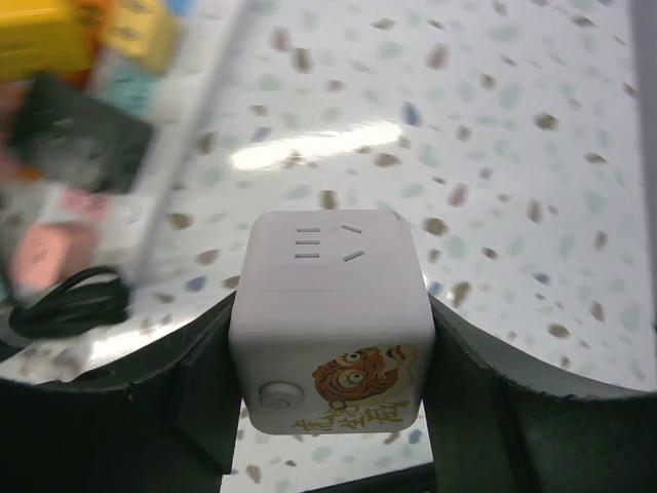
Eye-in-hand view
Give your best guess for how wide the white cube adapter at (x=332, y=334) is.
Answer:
0.052 m
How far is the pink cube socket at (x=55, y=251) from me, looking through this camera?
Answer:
0.268 m
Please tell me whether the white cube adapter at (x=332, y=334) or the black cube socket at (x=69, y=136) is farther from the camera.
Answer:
The black cube socket
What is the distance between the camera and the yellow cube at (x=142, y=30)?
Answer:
0.253 m
